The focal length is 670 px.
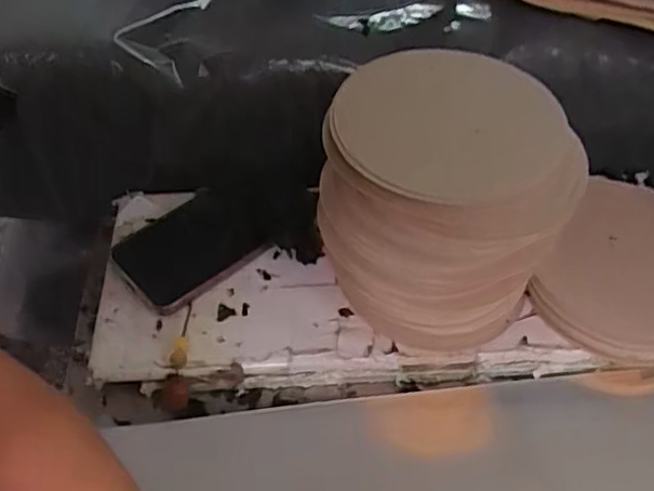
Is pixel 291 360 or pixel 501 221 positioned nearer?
pixel 501 221

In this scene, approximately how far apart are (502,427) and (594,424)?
6.6 cm

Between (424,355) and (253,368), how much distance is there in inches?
4.62

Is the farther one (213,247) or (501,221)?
(213,247)

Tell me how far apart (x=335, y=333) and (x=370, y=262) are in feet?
0.251

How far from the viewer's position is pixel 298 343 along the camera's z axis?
465 millimetres

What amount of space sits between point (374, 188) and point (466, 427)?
0.624 feet

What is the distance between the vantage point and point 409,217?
0.377m

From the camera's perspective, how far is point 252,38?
60.6cm

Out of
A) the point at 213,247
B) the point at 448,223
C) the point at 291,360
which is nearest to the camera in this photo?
the point at 448,223

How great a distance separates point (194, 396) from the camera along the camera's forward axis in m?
0.461

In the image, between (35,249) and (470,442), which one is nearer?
(470,442)

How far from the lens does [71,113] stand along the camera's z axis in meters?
0.529

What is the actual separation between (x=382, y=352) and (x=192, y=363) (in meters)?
0.130

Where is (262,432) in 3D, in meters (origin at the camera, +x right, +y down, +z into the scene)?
(-0.043, 0.124, 0.442)

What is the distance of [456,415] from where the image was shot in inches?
17.97

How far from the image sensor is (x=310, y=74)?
53.8 centimetres

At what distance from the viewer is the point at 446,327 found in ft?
1.431

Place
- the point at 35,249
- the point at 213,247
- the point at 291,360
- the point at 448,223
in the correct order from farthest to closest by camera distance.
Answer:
the point at 35,249 > the point at 213,247 > the point at 291,360 > the point at 448,223

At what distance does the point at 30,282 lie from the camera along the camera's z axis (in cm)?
69.4

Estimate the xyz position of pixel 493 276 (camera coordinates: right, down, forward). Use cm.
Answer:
(10.2, 1.9, 41.0)

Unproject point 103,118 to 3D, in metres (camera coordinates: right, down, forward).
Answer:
(-0.179, -0.102, 0.532)
